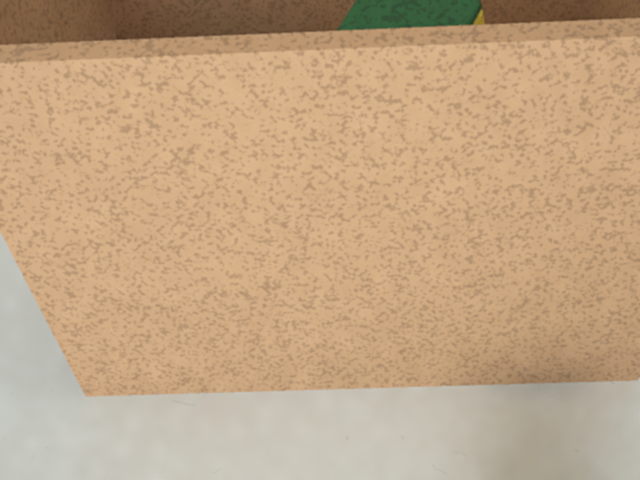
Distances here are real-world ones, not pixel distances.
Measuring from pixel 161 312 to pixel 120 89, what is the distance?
0.13 m

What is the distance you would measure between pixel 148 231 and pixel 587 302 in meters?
0.20

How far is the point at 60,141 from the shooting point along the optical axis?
0.979ft

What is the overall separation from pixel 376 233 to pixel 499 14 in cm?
20.8

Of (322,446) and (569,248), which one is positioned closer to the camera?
(569,248)

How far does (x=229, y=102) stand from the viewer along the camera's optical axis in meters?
0.28

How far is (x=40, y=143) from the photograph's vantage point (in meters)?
0.30

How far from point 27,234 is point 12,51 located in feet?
0.29

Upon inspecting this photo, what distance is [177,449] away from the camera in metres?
0.41

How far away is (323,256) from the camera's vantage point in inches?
13.76

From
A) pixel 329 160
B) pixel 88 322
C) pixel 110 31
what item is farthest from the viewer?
pixel 110 31

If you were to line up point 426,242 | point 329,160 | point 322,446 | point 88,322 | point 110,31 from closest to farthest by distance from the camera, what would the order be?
point 329,160
point 426,242
point 88,322
point 322,446
point 110,31

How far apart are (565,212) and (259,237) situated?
128 millimetres

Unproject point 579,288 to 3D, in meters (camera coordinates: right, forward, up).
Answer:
(0.120, 0.368, -0.022)

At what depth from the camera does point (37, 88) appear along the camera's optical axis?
0.918 feet

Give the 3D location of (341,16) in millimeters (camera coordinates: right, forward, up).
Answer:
(13, 476, 134)

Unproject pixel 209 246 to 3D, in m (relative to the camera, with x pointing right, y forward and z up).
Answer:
(-0.048, 0.344, -0.003)

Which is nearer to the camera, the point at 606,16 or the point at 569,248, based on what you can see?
the point at 569,248

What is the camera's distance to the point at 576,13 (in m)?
0.48

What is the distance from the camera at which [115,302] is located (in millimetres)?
373

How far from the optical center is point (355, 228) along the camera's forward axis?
33.6cm

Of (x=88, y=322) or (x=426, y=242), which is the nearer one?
(x=426, y=242)

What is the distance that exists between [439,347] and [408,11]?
16.6cm
